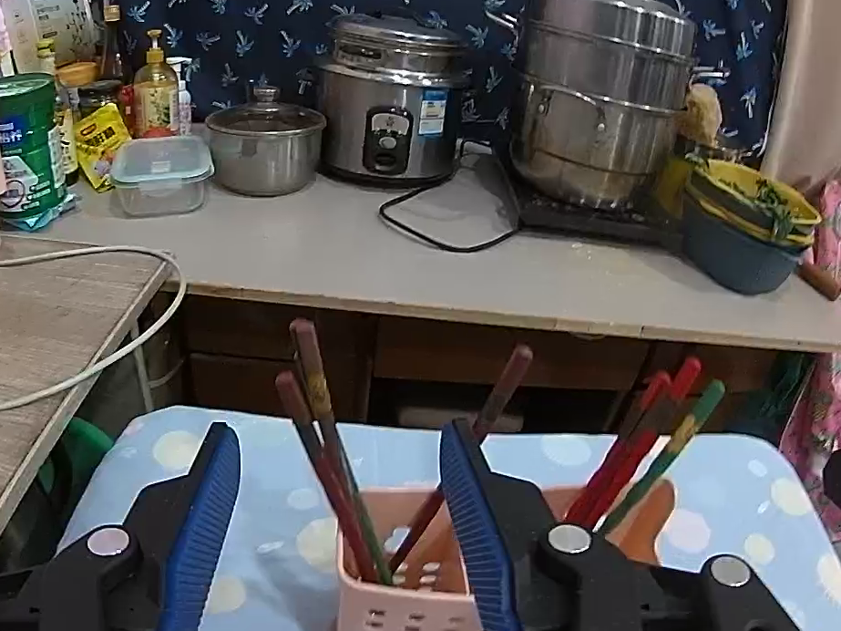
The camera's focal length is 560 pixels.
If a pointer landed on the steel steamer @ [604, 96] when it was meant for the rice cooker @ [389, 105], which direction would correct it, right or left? left
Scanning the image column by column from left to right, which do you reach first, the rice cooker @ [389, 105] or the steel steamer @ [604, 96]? the rice cooker
